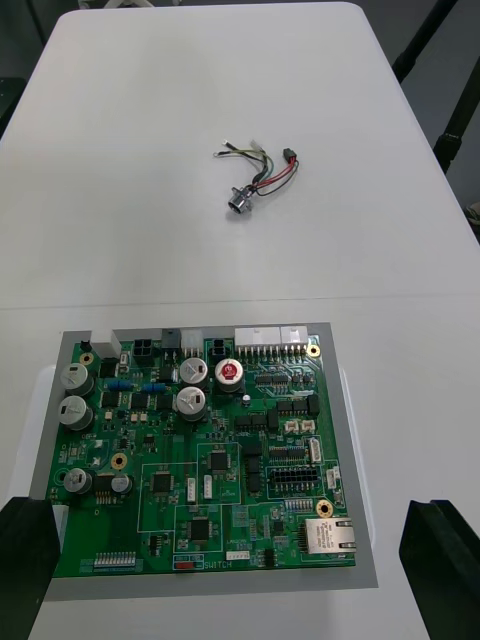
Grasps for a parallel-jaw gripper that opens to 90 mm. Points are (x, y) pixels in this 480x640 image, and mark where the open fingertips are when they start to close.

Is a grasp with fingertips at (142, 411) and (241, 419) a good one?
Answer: Yes

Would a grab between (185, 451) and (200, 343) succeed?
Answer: Yes

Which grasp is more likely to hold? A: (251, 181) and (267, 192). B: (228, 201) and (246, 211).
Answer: A

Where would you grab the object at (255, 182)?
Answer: [[247, 178], [276, 193]]

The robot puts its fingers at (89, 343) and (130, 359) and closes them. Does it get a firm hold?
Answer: Yes

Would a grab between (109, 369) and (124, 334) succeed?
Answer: Yes

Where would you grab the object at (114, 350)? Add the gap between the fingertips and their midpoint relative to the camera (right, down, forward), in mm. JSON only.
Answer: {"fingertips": [[93, 369], [129, 334]], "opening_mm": 34, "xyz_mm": [-84, 21, 270]}

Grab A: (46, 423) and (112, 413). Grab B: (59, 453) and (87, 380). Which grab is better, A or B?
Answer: A

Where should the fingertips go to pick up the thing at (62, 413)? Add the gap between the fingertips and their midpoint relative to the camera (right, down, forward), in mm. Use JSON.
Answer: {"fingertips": [[29, 422], [129, 407]], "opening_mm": 64, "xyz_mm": [-99, 60, 250]}

